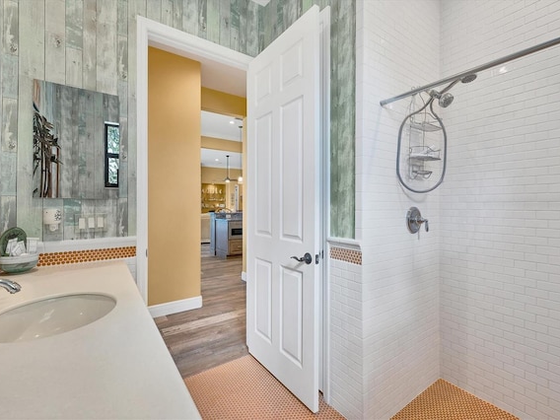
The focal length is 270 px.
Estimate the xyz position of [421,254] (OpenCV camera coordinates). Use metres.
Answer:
(0.97, 0.31, 1.84)

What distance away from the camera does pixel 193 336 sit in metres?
2.53

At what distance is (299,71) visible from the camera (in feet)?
5.44

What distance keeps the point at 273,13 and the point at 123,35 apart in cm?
116

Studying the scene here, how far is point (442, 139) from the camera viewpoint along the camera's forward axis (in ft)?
6.44

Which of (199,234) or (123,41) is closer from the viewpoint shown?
(123,41)

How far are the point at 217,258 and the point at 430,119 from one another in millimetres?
5222

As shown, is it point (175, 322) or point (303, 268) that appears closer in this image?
point (303, 268)

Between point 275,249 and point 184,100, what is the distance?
224cm

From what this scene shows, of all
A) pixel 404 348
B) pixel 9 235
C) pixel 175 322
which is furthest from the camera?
pixel 175 322

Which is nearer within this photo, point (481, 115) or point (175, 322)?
point (481, 115)

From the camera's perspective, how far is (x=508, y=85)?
1.66m

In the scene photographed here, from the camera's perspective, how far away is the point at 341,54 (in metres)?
1.63

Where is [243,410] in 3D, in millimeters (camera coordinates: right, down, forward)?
(-221, 1213, 1648)

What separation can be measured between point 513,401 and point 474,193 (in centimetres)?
130

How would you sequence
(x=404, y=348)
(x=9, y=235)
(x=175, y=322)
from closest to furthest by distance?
(x=9, y=235), (x=404, y=348), (x=175, y=322)

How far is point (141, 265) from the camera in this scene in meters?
1.84

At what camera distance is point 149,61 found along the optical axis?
290 centimetres

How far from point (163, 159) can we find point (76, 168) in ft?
4.60

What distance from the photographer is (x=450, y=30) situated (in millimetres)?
1943

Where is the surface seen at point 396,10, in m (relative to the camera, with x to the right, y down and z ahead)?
(0.71, -1.22, 1.64)

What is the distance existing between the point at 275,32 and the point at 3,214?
7.14 ft

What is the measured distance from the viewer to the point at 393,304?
5.42 feet
